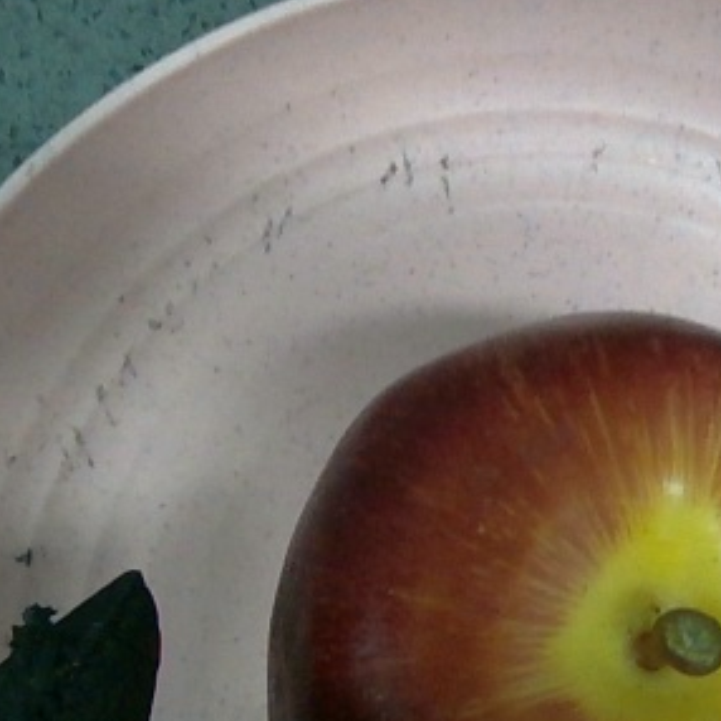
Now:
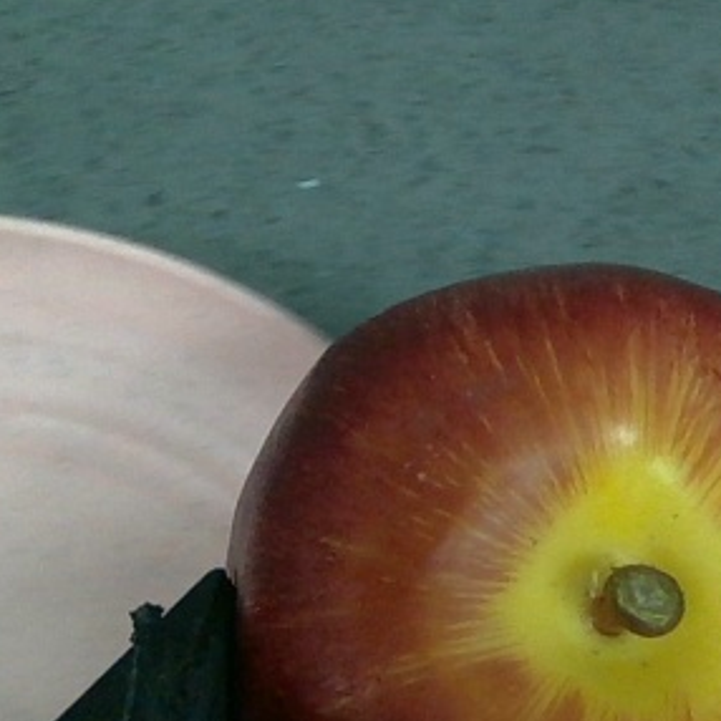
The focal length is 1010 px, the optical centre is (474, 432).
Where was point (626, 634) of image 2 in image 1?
moved
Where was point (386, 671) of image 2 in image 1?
moved
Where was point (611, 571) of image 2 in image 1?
moved
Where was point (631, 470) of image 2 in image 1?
moved
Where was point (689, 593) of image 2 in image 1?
moved
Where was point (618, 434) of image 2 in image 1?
moved
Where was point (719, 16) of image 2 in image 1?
out of view
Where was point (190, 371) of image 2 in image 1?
out of view
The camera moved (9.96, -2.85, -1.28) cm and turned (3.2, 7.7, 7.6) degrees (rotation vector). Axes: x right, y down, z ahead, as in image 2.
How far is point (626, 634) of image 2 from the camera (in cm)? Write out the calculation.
In image 1: it moved, so can't triangulate
Estimated depth ≈ 8.5 cm
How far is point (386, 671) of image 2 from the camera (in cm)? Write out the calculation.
In image 1: it moved, so can't triangulate
Estimated depth ≈ 8.3 cm
